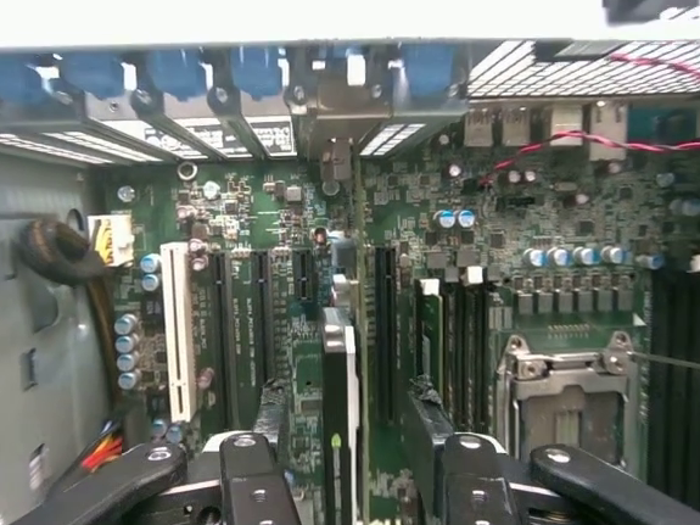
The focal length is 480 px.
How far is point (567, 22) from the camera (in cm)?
8.7
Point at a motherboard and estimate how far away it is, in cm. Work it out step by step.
Pixel: (490, 267)
Endpoints: (122, 369), (649, 292)
Apparent size = sqrt((649 - 122)^2 + (369 - 292)^2) = 533 px
Actual size: about 27.0 cm
Depth = focal length * actual size / apparent size = 480 * 27.0 / 533 = 24.3 cm
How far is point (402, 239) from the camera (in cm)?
24.0
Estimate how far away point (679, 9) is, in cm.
8.8
